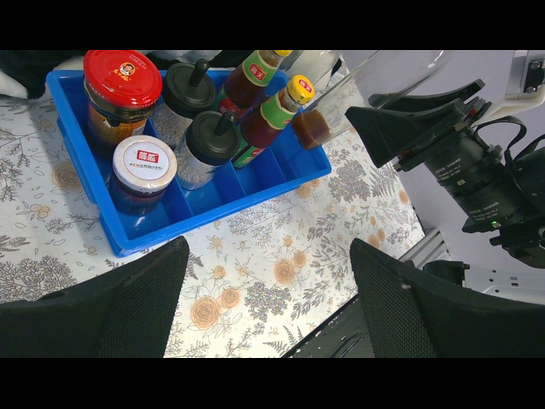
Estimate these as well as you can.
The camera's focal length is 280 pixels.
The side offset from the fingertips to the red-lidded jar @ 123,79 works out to 14 centimetres to the left.
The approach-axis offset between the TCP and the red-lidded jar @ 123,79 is 17 centimetres.
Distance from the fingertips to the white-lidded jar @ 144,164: 20 centimetres.
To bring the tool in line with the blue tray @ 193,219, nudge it left.
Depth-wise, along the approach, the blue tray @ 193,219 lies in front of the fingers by 11 centimetres.
